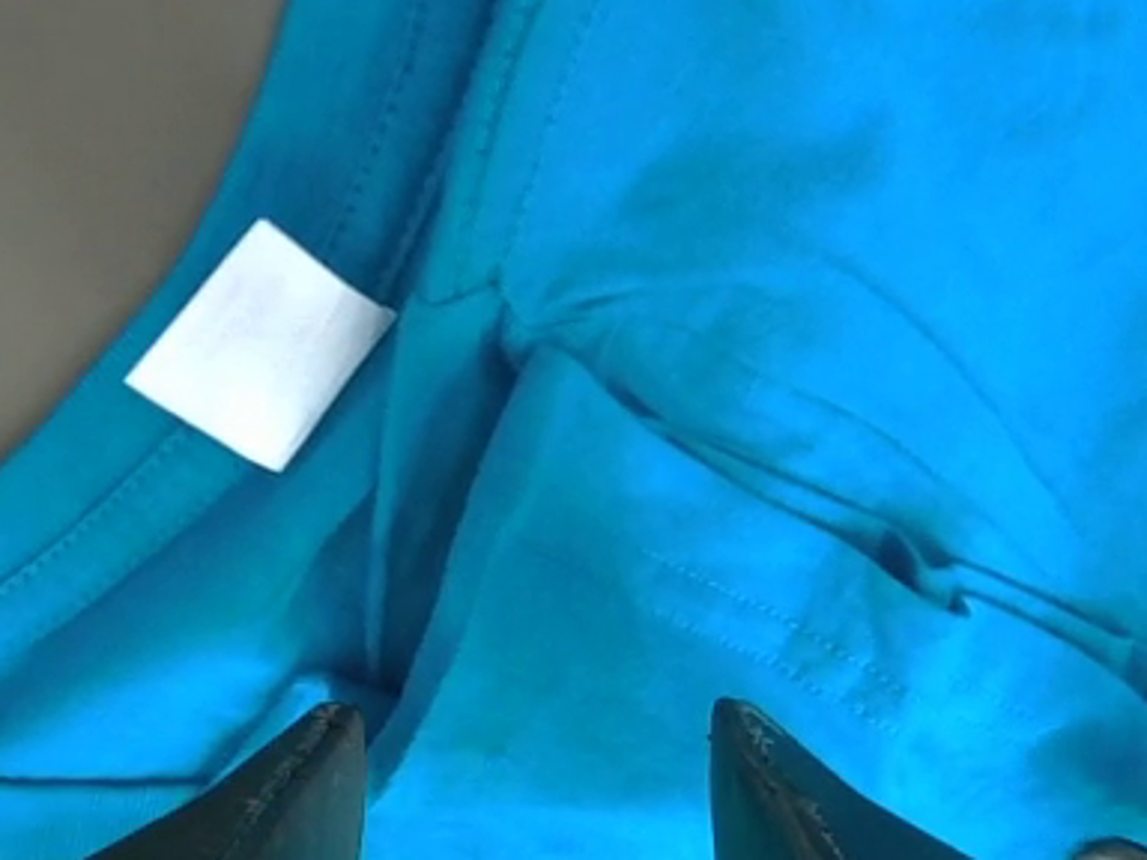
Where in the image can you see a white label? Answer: (x=261, y=341)
